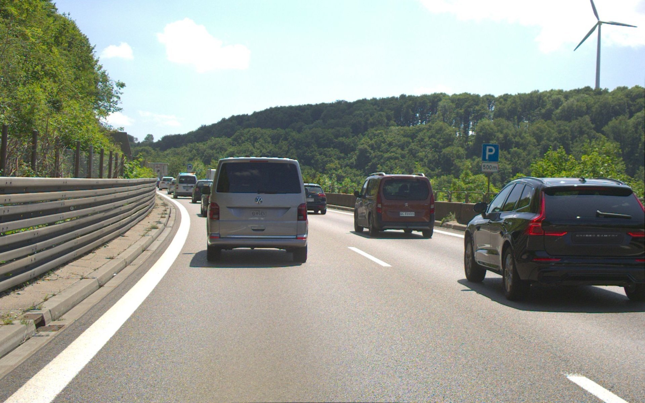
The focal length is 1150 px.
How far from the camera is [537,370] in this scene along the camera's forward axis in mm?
9456

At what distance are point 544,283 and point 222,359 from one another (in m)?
5.28

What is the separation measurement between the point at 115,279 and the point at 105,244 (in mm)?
4996

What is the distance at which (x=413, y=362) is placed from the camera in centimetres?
974

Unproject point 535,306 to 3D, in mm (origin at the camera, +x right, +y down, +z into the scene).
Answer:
(2714, 1366, 14485)

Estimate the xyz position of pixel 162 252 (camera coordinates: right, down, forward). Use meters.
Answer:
(-3.22, 1.12, 23.45)

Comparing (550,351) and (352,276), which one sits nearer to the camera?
(550,351)

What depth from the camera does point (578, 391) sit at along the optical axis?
336 inches

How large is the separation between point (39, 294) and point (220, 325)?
117 inches

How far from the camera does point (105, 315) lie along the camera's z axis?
12768 millimetres

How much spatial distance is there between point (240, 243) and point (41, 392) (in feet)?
39.0

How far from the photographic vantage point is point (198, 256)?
22621 millimetres

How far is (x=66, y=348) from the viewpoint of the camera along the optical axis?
10.4 meters

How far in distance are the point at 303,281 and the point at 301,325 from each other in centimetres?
524

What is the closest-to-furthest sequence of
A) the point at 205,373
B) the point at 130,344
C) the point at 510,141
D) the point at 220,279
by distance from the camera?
the point at 205,373
the point at 130,344
the point at 220,279
the point at 510,141

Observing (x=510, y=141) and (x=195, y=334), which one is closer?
(x=195, y=334)

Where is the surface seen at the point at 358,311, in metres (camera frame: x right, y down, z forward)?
(0.45, 1.34, 13.55)

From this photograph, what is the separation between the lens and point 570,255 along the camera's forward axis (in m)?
13.7

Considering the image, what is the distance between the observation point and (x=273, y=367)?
368 inches

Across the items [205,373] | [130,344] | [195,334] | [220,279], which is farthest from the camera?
[220,279]

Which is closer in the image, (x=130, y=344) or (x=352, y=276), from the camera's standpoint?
(x=130, y=344)

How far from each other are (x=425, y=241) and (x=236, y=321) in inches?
706

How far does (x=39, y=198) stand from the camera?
565 inches
